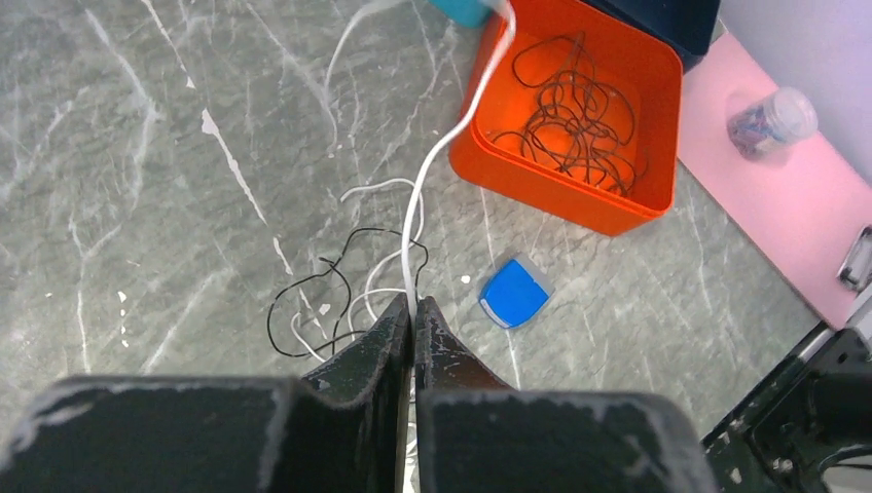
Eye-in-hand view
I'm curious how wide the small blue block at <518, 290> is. about 2.2 inches
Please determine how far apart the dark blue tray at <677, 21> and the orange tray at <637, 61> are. about 5.4 inches
